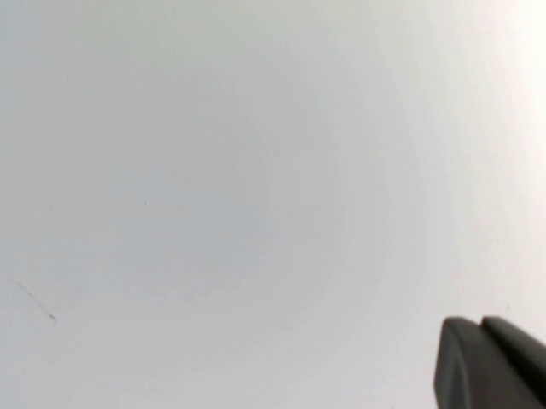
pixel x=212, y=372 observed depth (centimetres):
59.3
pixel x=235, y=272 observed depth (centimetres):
58.9
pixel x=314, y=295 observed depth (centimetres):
59.4
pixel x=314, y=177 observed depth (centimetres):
58.6
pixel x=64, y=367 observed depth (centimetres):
58.2
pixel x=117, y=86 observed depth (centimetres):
57.3
